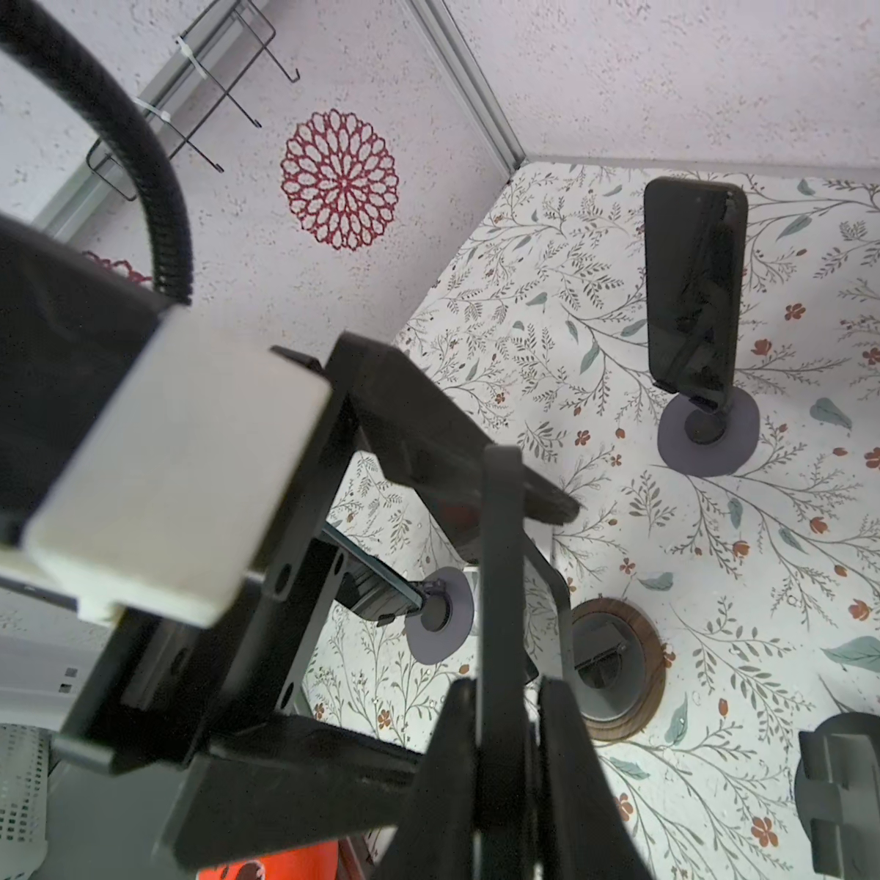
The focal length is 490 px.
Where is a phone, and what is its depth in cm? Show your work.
Pixel: (694, 212)
Edge pixels: (680, 393), (697, 180)
Size in the image = √((697 − 680)² + (393 − 180)²) = 214 px
Actual size ≈ 14.2 cm
Depth = focal length × actual size / size in the image = 490 × 14.2 / 214 = 32.5 cm
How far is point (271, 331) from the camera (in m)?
0.72
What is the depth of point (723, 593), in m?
0.36
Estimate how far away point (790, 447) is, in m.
0.38
